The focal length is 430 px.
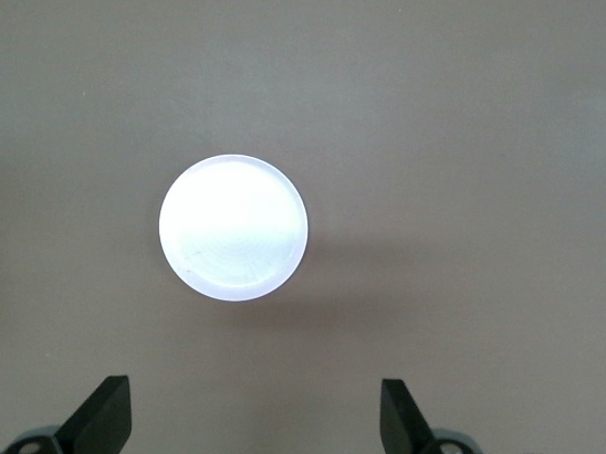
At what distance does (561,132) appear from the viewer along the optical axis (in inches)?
21.61

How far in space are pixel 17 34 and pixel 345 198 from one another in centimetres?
44.9

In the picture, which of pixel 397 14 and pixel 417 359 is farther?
pixel 417 359

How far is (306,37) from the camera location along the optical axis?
1.708ft

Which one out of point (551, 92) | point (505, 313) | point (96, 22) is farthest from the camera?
point (505, 313)

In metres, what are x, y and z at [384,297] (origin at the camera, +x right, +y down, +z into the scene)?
(0.107, 0.094, 0.570)

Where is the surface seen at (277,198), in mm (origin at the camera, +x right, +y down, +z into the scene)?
(-33, -36, 537)

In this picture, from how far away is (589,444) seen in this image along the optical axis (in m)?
0.608

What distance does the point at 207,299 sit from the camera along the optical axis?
1.841 ft

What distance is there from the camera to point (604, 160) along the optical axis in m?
0.556

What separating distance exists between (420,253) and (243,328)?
0.833 feet

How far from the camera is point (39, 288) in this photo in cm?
55.0

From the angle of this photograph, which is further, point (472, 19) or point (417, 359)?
point (417, 359)

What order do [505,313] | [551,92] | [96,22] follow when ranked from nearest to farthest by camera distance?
1. [96,22]
2. [551,92]
3. [505,313]

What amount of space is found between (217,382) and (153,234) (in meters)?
0.220

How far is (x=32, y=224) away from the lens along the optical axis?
1.765ft

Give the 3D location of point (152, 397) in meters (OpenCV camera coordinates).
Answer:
(-0.209, 0.235, 0.577)

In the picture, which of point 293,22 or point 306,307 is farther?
point 306,307

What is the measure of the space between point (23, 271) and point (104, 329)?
0.426 feet

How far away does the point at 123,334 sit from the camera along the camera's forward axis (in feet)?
1.848

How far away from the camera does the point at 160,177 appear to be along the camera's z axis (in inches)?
21.13

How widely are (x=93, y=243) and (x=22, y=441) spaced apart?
48.3 cm

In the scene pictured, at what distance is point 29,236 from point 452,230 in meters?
0.550
